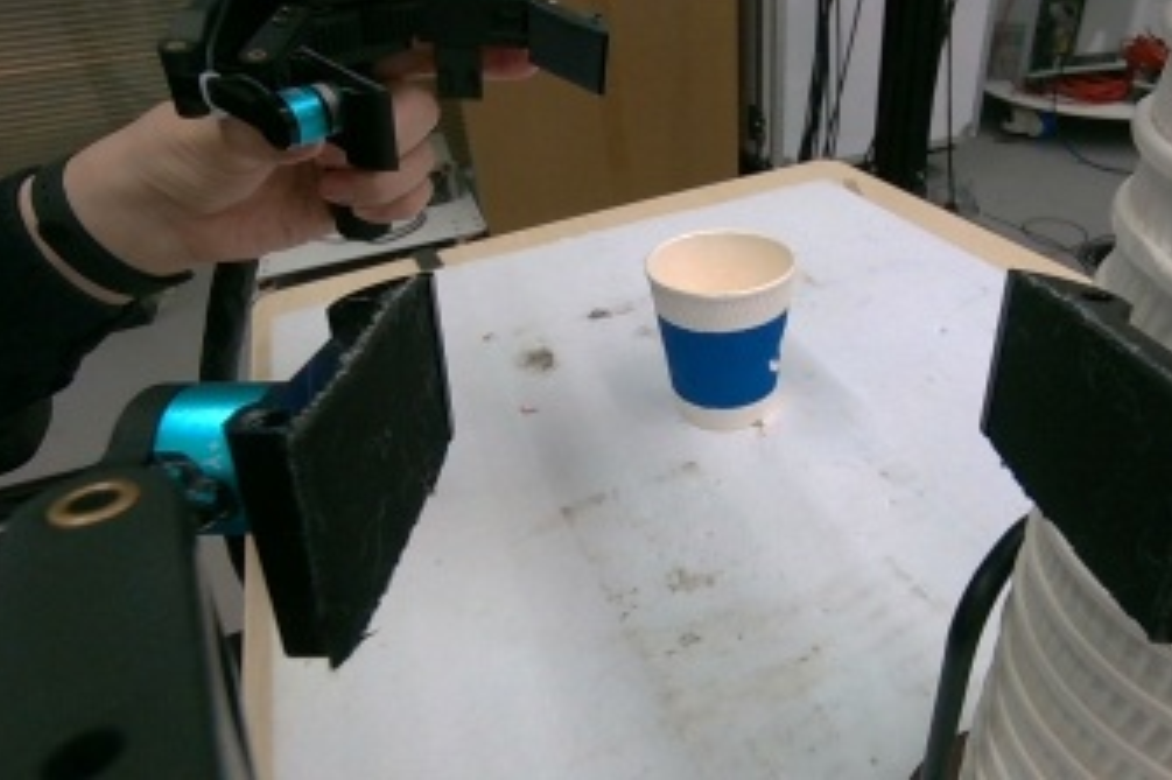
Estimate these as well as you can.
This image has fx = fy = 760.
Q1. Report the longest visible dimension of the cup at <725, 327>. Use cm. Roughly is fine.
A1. That's around 11 centimeters.

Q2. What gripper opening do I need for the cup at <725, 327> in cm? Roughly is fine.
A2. Roughly 7 centimeters.

